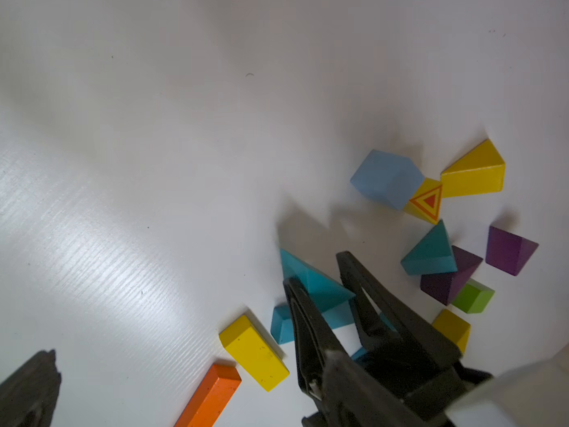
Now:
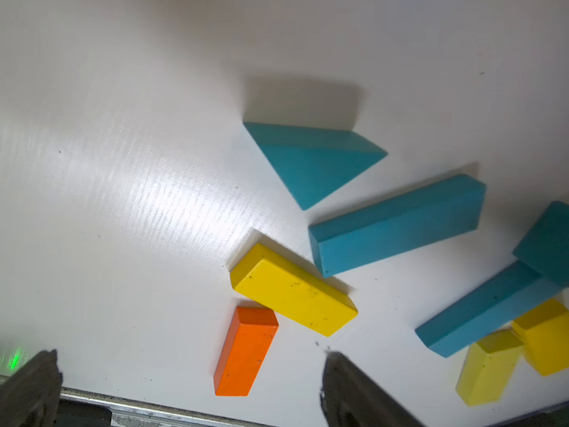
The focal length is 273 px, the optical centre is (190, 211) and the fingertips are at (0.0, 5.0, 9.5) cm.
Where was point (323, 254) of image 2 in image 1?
[283, 328]
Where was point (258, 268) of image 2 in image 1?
[245, 334]
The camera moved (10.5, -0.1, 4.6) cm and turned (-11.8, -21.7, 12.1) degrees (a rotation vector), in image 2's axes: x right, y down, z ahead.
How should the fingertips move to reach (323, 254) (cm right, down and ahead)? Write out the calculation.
Match in image 1: (283, 328)
Lens distortion: small
Corrected for the turn = (283, 328) rotated by (11.8, 21.7, -12.1) degrees = (434, 249)
Shift in x = 434 − 323 = 111 px
Pixels from centre = 434 − 190 = 244 px
Depth = (focal length × move right − pixels from centre × move ahead) / shift = (273 × 10.5 − 244 × 4.6) / 111 = (2866.5 − 1122.4) / 111 = 1744.1 / 111 = 15.7 cm
Right of the camera ≈ 7.7 cm
Down from the camera ≈ 2.3 cm
Offset = (right, down, depth) − fingertips = (7.7, 2.3, 15.7) − (0.0, 5.0, 9.5) = (7.7, -2.7, 6.2) cm
If I closed now, would that point be between the fingertips? no
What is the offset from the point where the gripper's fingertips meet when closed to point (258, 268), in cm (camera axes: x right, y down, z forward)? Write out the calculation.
Match in image 1: (245, 334)
Lens distortion: small
Corrected for the turn = (245, 334) rotated by (11.8, 21.7, -12.1) degrees = (382, 260)
Shift in x = 382 − 258 = 124 px
Pixels from centre = 382 − 190 = 192 px
Depth = (focal length × move right − pixels from centre × move ahead) / shift = (273 × 10.5 − 192 × 4.6) / 124 = (2866.5 − 883.2) / 124 = 1983.3 / 124 = 16.0 cm
Right of the camera ≈ 4.0 cm
Down from the camera ≈ 3.1 cm
Offset = (right, down, depth) − fingertips = (4.0, 3.1, 16.0) − (0.0, 5.0, 9.5) = (4.0, -1.9, 6.5) cm
If I closed now, would that point be between the fingertips? no
